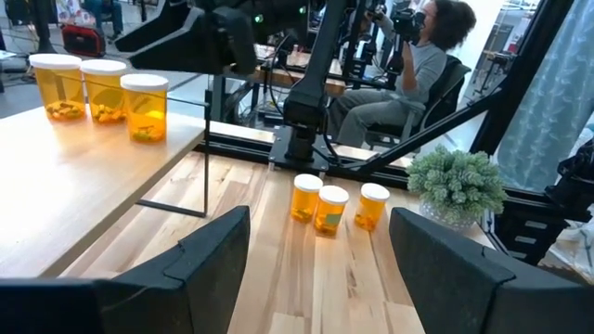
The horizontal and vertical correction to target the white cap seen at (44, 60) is 28.9 centimetres left and 5.6 centimetres up.
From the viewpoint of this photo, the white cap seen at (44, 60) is 32.4 centimetres away.
